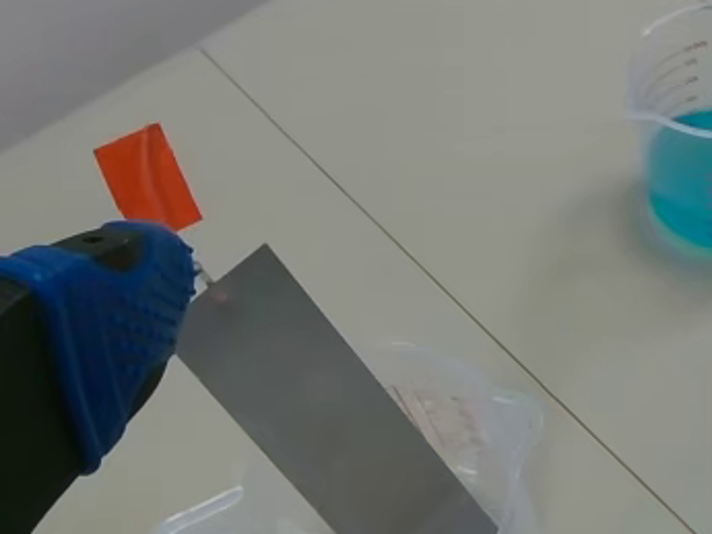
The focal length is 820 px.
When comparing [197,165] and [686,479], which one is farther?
[197,165]

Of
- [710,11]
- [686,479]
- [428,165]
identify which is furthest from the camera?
[428,165]

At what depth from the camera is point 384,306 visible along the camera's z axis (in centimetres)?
39.1

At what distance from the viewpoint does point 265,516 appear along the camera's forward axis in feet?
0.928

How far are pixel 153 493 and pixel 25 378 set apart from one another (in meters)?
0.294

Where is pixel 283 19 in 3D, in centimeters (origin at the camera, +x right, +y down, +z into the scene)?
(-5.0, -17.4, 56.9)

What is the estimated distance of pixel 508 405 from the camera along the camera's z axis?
33.9 cm

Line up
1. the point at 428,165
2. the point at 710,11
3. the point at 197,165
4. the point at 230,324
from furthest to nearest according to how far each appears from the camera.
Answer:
the point at 197,165 → the point at 428,165 → the point at 710,11 → the point at 230,324

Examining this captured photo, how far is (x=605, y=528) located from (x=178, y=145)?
341mm

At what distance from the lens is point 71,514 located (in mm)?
368

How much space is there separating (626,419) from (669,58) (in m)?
0.175

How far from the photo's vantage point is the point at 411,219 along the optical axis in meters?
0.420

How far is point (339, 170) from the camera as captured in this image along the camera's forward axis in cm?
45.7

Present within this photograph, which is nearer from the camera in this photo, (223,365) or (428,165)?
(223,365)

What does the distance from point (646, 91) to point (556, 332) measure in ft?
0.413

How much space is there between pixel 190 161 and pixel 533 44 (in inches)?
8.65

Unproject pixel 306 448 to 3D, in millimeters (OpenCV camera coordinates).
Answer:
(-16, 60, 273)

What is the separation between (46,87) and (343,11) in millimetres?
293

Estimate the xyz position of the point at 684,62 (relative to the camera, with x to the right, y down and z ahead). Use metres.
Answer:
(0.159, -0.099, 0.377)

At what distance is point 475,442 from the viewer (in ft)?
1.078

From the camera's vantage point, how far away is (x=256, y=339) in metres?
0.264

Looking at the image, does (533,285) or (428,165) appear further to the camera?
(428,165)

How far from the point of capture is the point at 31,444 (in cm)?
8.8
